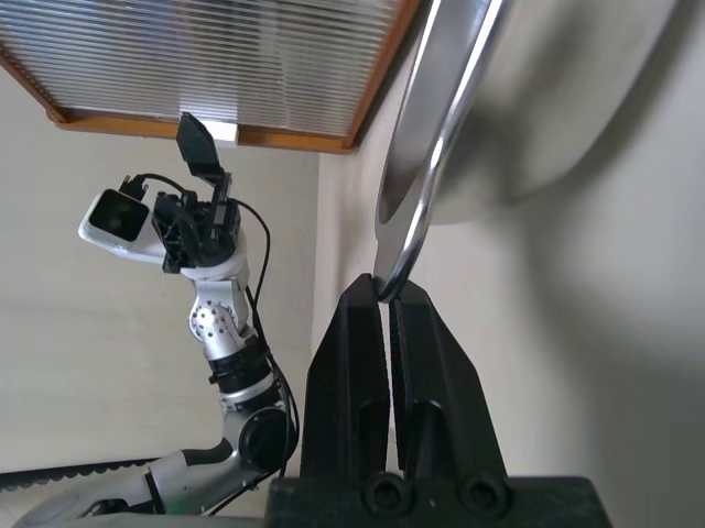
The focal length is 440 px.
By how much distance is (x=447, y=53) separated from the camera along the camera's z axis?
0.15 meters

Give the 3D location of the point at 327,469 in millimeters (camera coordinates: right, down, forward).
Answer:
(-3, 30, 63)

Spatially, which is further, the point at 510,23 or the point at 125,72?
the point at 125,72

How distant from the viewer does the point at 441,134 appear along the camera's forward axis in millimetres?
80

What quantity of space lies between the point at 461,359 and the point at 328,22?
0.998 feet

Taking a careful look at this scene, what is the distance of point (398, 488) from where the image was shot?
0.06 meters

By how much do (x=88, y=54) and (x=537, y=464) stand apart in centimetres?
43.1

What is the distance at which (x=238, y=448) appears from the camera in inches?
17.13

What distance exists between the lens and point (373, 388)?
0.233 ft

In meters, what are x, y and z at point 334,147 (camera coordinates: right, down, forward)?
(-0.013, -0.133, 0.502)

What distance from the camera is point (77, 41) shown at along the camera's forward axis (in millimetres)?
343

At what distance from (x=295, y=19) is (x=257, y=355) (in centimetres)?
31.0

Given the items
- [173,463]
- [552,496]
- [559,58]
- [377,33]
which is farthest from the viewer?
[173,463]

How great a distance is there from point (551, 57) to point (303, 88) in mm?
332

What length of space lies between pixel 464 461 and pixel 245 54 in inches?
14.39

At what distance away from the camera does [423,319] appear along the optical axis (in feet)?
0.28

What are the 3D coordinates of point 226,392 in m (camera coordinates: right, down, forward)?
(-0.122, 0.133, 0.441)

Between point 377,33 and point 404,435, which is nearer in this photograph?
point 404,435

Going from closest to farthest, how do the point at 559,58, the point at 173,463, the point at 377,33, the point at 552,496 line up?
the point at 552,496 → the point at 559,58 → the point at 377,33 → the point at 173,463

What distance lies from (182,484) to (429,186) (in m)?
0.43

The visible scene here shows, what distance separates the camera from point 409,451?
0.07 metres

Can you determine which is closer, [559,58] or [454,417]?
[454,417]

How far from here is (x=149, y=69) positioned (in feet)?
1.25
